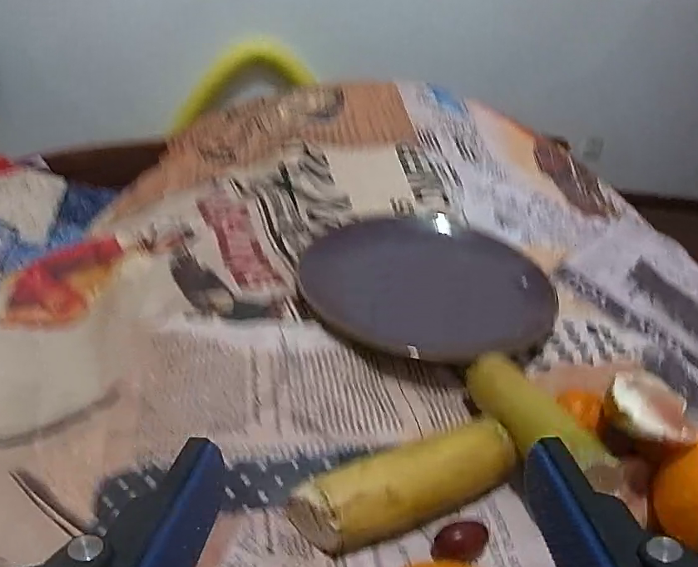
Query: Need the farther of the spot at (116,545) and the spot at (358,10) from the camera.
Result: spot at (358,10)
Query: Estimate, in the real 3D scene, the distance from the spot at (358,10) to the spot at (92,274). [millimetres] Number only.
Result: 1315
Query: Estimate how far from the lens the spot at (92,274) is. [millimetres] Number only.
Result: 380
